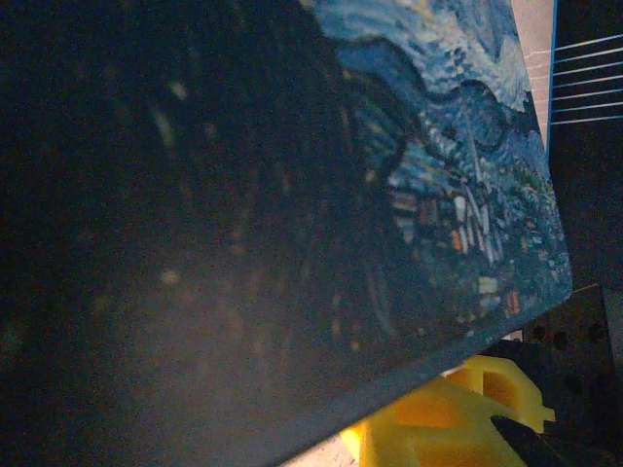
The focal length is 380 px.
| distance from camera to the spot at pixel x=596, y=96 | 55.0 cm |
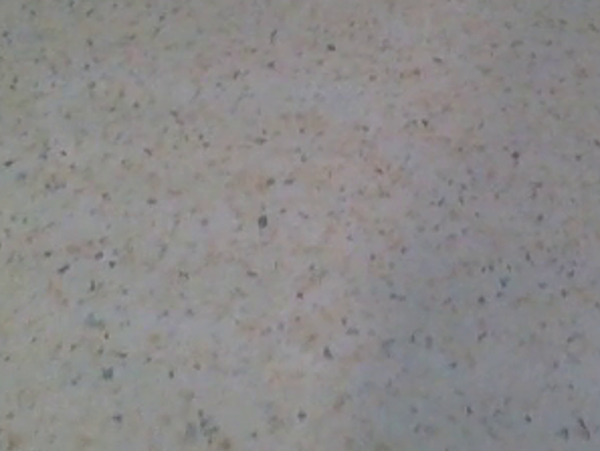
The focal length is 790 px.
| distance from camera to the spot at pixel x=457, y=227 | 25.9 cm |
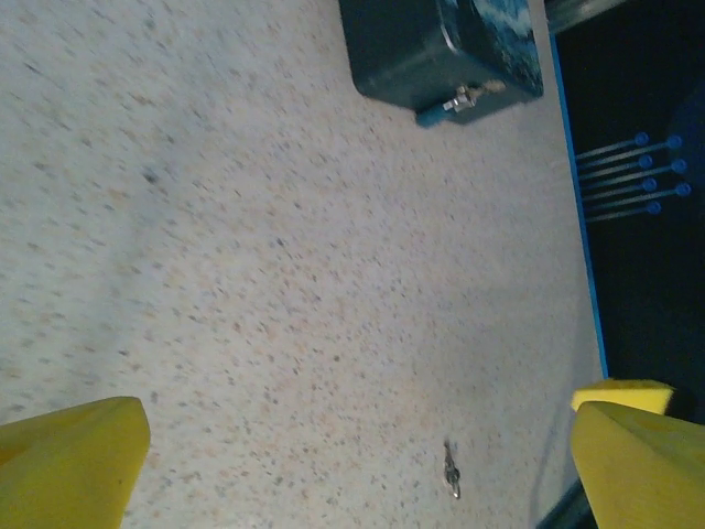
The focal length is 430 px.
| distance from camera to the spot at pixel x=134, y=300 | 17.3 cm |
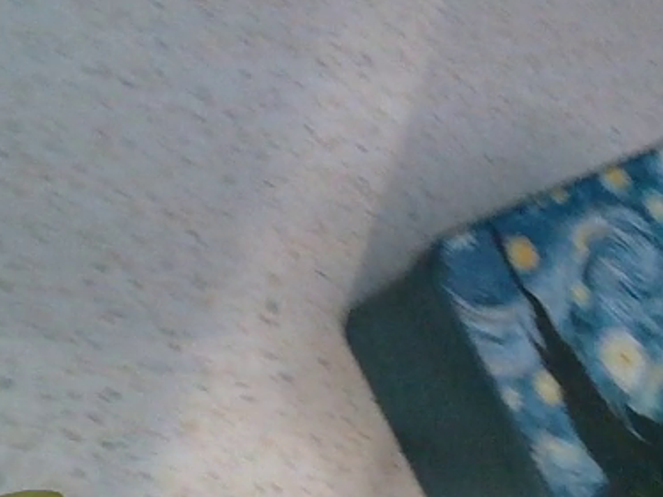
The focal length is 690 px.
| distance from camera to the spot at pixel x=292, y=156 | 30.5 cm |
